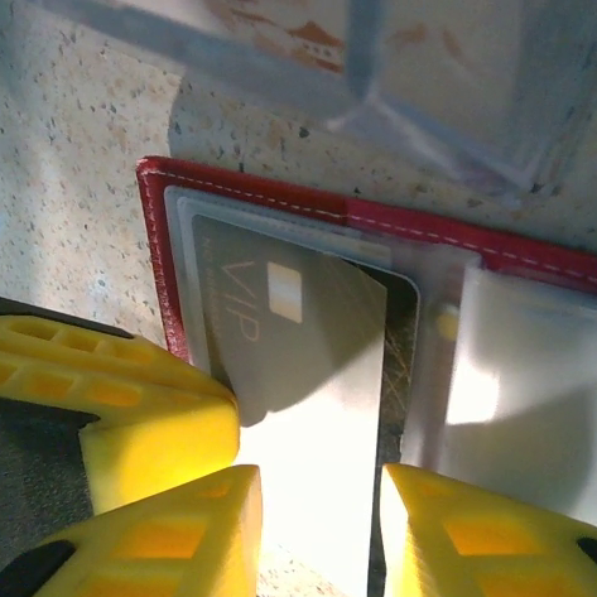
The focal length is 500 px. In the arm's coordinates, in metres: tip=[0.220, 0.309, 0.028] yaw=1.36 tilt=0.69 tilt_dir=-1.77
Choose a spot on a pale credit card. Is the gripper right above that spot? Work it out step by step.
Pale credit card: at (288, 340)
Spot straight below the gripper: (355, 456)
Error right in the picture ≈ -0.017 m
Error up in the picture ≈ 0.021 m
Picture right, in the arm's axes = (cos(yaw), sin(yaw)) = (cos(1.36), sin(1.36)) = (0.209, 0.978)
Picture up, in the arm's axes = (-sin(yaw), cos(yaw)) = (-0.978, 0.209)
Move = error right × picture right + error up × picture up = -0.017 × (0.209, 0.978) + 0.021 × (-0.978, 0.209) = (-0.024, -0.012) m
Goal = tip + move = (0.220, 0.309) + (-0.024, -0.012) = (0.196, 0.297) m
Distance to move = √((-0.024)² + (-0.012)²) = 0.027 m
Lined up (within 0.02 m)? 0.027 ≥ 0.02, so no
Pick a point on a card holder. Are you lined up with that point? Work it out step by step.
Card holder: at (288, 201)
Spot straight below the gripper: (355, 456)
Error right in the picture ≈ -0.018 m
Error up in the picture ≈ 0.048 m
Picture right, in the arm's axes = (cos(yaw), sin(yaw)) = (cos(1.36), sin(1.36)) = (0.209, 0.978)
Picture up, in the arm's axes = (-sin(yaw), cos(yaw)) = (-0.978, 0.209)
Move = error right × picture right + error up × picture up = -0.018 × (0.209, 0.978) + 0.048 × (-0.978, 0.209) = (-0.051, -0.008) m
Goal = tip + move = (0.220, 0.309) + (-0.051, -0.008) = (0.169, 0.301) m
Distance to move = √((-0.051)² + (-0.008)²) = 0.052 m
Lined up (within 0.02 m)? 0.052 ≥ 0.02, so no
